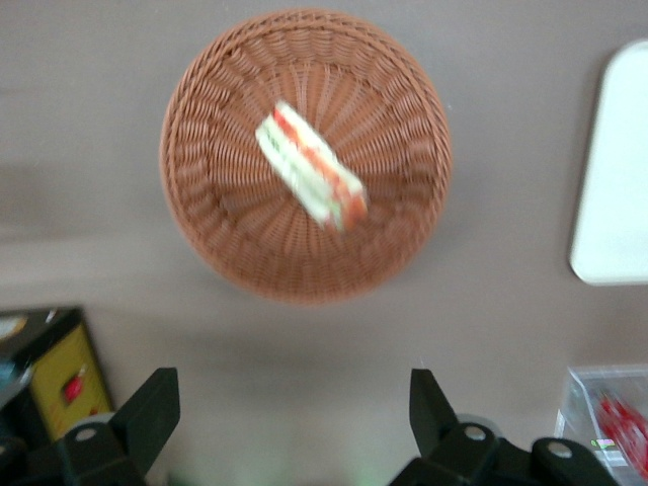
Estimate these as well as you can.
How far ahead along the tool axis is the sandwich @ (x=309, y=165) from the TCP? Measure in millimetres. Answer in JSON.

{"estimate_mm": 208}

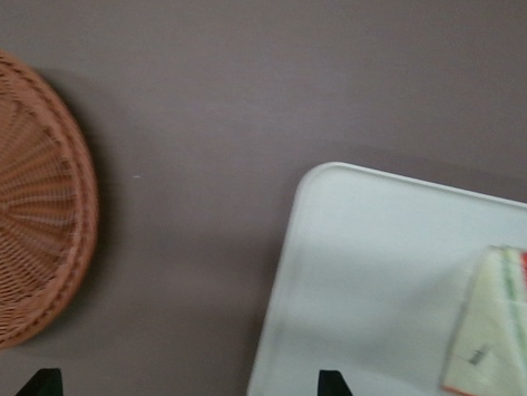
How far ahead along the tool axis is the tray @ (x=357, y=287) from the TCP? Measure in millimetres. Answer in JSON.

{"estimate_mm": 233}

